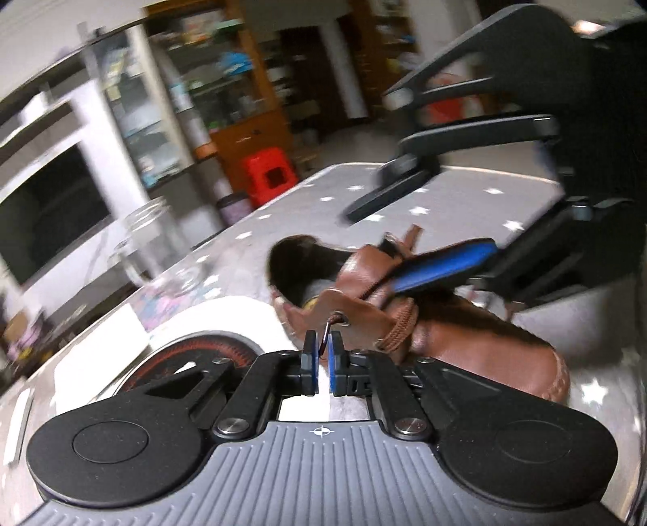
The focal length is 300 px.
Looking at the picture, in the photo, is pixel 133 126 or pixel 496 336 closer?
pixel 496 336

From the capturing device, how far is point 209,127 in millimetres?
2142

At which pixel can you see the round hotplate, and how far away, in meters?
(210, 348), 0.306 meters

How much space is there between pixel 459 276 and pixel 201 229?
7.431ft

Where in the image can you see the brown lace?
[327, 332]

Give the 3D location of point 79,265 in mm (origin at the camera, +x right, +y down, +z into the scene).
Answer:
(-1802, -7, 1722)

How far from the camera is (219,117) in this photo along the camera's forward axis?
222.5cm

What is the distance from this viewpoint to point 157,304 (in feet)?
1.385

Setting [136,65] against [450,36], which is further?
[450,36]

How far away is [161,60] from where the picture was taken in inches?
62.43

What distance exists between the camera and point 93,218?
1703mm

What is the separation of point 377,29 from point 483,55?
12.742 ft

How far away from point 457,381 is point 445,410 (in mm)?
17

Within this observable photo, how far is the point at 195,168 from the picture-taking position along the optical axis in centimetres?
185.1

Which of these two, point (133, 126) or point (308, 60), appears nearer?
point (133, 126)

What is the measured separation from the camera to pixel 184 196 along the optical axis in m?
1.989

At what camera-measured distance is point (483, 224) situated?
33.4 cm

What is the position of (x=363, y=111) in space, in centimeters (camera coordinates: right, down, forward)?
(70.2, -259.8, 458.5)

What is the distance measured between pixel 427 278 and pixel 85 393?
1.385ft
